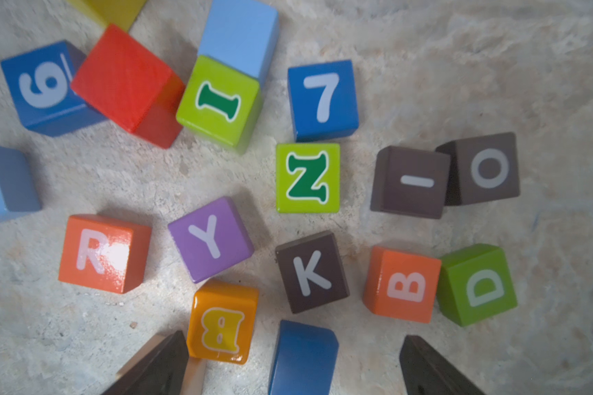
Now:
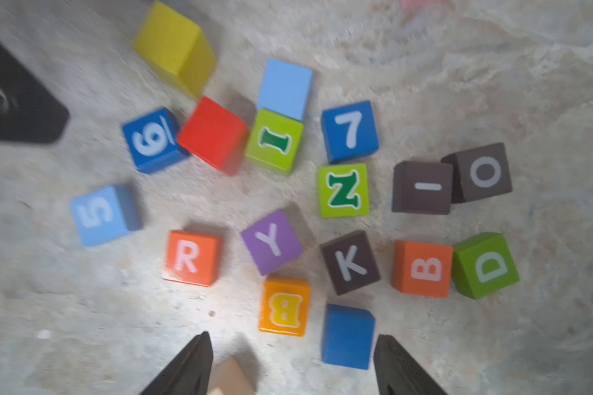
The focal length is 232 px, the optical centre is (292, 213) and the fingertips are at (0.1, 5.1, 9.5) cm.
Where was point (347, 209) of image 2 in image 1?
[311, 203]
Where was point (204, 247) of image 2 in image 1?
[117, 240]
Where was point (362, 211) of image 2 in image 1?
[331, 206]
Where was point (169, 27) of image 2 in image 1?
out of view
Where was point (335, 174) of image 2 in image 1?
[298, 155]
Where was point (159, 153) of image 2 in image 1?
[56, 106]
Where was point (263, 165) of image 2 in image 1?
[204, 135]
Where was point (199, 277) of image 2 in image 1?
[108, 279]
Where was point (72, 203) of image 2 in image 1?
out of view
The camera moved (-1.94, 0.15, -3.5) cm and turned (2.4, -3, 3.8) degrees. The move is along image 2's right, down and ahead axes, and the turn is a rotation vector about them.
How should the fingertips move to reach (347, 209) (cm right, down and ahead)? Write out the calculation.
Match in image 1: (311, 203)
Lens distortion: small
With the camera's turn undone = (311, 203) rotated by (-2.4, 3, -3.8) degrees = (323, 211)
Parallax in x = 323 - 347 = -24 px
Pixels from centre = 323 - 292 = 31 px
Depth = (focal length × move right - pixels from centre × move ahead) / parallax = (232 × (-1.94) - 31 × (-3.5)) / (-24) = (-450.08 - (-108.5)) / (-24) = -341.58 / (-24) = 14.2 cm
Right of the camera = (x - centre x) × depth / focal length = (347 - 292) × 14.2 / 232 = 3.4 cm
Down from the camera = (y - centre y) × depth / focal length = (209 - 213) × 14.2 / 232 = -0.2 cm
From the fingertips = (right, down, depth) - fingertips = (3.4, -0.2, 14.2) - (0.1, 5.1, 9.5) = (3.3, -5.3, 4.7) cm
Would closing now pinch that exact spot? no
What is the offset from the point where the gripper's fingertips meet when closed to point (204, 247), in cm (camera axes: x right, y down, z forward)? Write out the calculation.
Match in image 1: (117, 240)
Lens distortion: small
With the camera's turn undone = (117, 240) rotated by (-2.4, 3, -3.8) degrees = (137, 260)
Parallax in x = 137 - 204 = -67 px
Pixels from centre = 137 - 292 = -155 px
Depth = (focal length × move right - pixels from centre × move ahead) / parallax = (232 × (-1.94) - (-155) × (-3.5)) / (-67) = (-450.08 - 542.5) / (-67) = -992.58 / (-67) = 14.8 cm
Right of the camera ≈ -5.6 cm
Down from the camera ≈ 2.0 cm
From the fingertips = (right, down, depth) - fingertips = (-5.6, 2.0, 14.8) - (0.1, 5.1, 9.5) = (-5.7, -3.1, 5.3) cm
Would closing now pinch that exact spot? no
